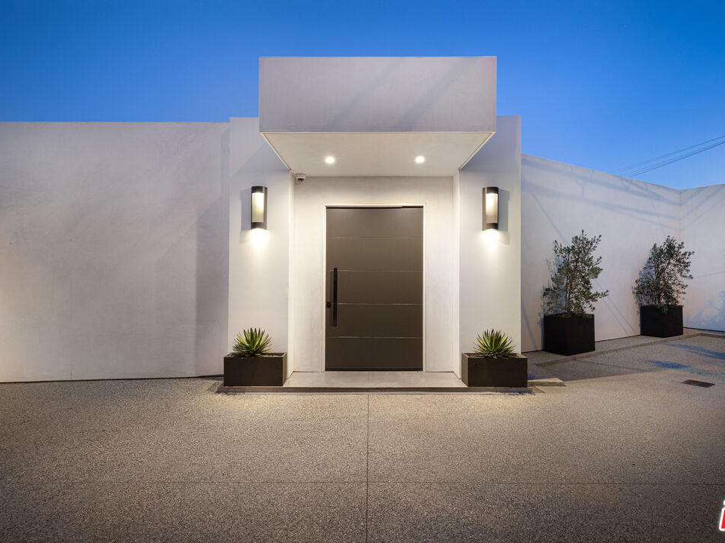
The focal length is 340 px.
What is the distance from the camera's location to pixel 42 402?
3.84m

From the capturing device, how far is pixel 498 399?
3.68 metres

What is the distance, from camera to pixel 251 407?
354 centimetres

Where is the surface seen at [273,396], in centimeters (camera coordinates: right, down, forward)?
(-99, 138, 385)

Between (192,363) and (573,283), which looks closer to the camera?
(192,363)

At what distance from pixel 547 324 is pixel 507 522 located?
483cm

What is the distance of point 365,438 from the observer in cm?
282

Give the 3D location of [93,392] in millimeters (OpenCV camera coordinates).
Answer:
(-3174, 1431, 4174)

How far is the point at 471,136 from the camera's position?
3.37 meters

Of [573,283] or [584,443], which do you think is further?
[573,283]

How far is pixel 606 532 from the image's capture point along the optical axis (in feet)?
5.63

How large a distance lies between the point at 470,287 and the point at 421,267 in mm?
717

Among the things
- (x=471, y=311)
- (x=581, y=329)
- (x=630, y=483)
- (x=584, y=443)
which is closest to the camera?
(x=630, y=483)

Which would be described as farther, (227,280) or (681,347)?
(681,347)

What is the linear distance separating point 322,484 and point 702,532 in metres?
2.06

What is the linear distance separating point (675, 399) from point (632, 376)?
36.2 inches

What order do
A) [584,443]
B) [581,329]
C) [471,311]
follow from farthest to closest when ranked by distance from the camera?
[581,329]
[471,311]
[584,443]

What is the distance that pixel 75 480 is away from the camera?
229 centimetres

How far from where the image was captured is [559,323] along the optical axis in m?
5.72

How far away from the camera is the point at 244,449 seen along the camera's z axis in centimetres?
265

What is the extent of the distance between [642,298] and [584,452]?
265 inches

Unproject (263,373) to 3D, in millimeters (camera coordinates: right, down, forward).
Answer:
(-1137, 1176, 3999)

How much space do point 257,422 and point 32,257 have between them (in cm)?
400
